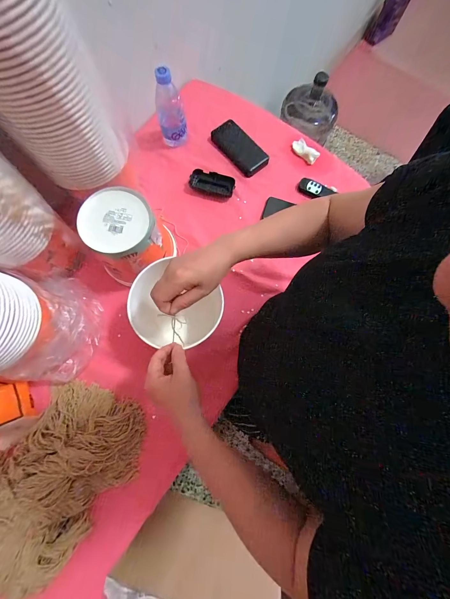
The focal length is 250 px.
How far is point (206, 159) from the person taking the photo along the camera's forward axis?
0.646m

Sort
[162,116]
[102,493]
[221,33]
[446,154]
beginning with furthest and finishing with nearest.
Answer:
[446,154] > [221,33] > [162,116] > [102,493]

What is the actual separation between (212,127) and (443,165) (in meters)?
1.394

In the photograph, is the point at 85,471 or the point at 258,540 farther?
the point at 85,471

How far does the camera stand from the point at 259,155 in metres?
0.639

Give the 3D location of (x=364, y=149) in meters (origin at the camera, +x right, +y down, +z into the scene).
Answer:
(0.851, -0.919, 1.544)

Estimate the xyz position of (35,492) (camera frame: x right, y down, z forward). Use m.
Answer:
(-0.298, 0.305, 0.398)

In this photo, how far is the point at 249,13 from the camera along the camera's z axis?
2.140 ft

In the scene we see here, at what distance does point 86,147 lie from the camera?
408 mm

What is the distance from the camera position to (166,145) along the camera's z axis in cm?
66.7

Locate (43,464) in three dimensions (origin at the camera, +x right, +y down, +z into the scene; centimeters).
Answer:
(-30.4, 27.5, 42.2)

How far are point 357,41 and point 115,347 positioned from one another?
2.505 m

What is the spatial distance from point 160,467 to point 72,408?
20.8cm

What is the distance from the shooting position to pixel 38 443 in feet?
1.433

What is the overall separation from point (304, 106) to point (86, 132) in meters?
1.178

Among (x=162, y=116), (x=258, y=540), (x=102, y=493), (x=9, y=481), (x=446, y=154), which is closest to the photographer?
(x=258, y=540)

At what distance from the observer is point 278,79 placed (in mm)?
1058

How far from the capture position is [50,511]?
41.5 cm

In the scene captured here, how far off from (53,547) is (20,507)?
92mm

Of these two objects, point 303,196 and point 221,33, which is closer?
point 303,196

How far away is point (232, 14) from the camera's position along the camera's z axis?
0.656 metres

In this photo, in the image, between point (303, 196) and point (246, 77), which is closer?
point (303, 196)

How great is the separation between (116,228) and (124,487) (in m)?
0.489
